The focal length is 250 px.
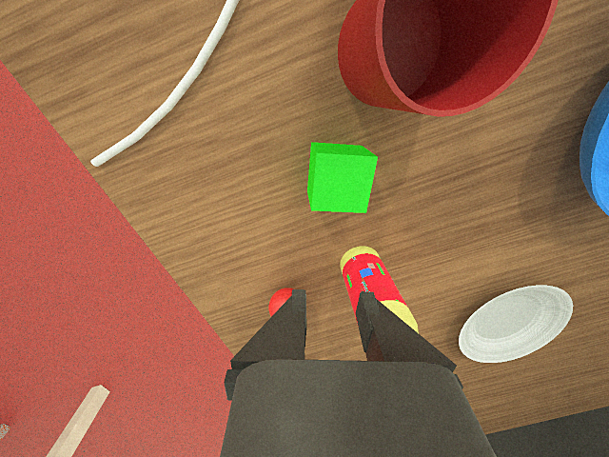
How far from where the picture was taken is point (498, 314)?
1.143ft

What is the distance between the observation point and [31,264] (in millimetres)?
1167

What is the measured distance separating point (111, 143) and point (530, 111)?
373 mm

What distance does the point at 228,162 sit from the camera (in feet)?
0.767

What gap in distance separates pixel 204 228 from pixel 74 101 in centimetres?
14.4

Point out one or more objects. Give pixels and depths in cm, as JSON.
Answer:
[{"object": "cube", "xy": [340, 177], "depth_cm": 19.8}, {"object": "plate", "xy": [516, 324], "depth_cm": 36.0}, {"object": "mug", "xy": [439, 50], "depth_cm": 19.9}]

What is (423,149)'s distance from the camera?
0.239 metres

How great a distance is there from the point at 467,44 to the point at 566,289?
0.361 m

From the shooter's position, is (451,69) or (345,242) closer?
(451,69)

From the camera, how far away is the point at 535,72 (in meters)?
0.214

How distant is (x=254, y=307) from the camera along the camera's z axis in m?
0.321

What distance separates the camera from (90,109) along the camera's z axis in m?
0.207

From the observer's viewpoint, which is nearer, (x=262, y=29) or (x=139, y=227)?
(x=262, y=29)

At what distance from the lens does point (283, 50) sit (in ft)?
0.644

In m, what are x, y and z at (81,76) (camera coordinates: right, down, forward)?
(-0.173, -0.118, 0.196)

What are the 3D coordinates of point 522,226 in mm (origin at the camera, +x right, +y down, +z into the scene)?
(247, -3, 287)

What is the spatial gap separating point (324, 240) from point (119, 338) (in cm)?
167.6
